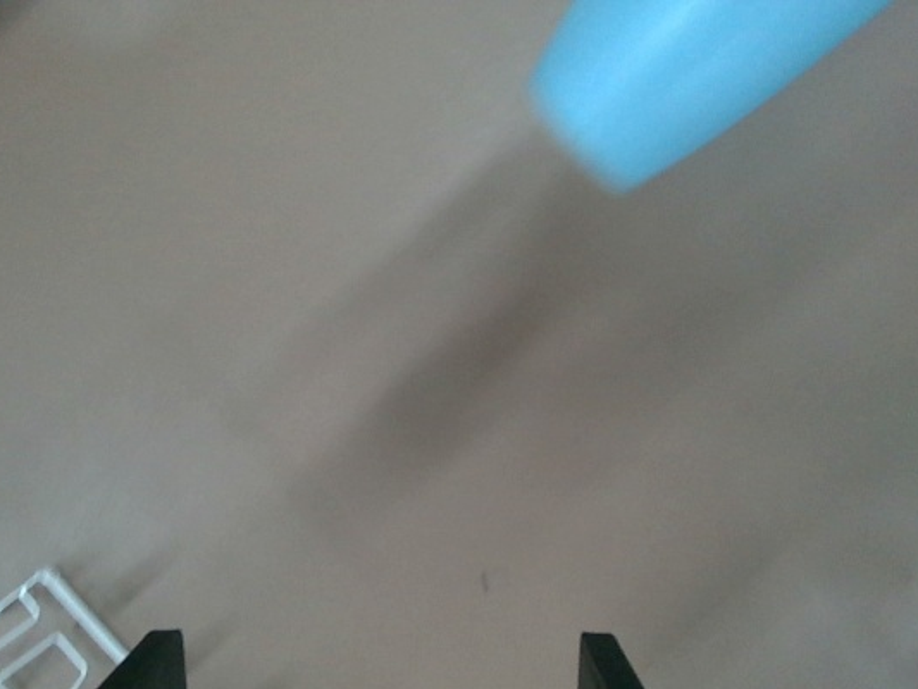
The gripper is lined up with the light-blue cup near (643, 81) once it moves 108 millimetres to the right and 201 millimetres up.
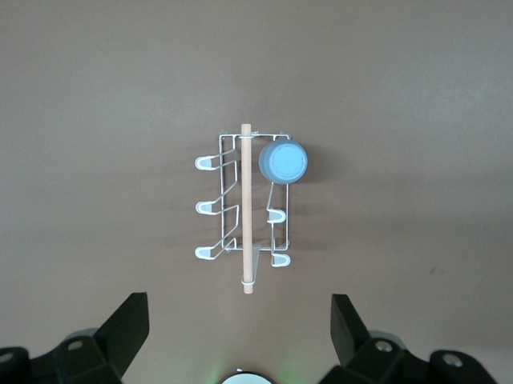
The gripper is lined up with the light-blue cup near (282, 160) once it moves 43 millimetres to the right and 87 millimetres up.
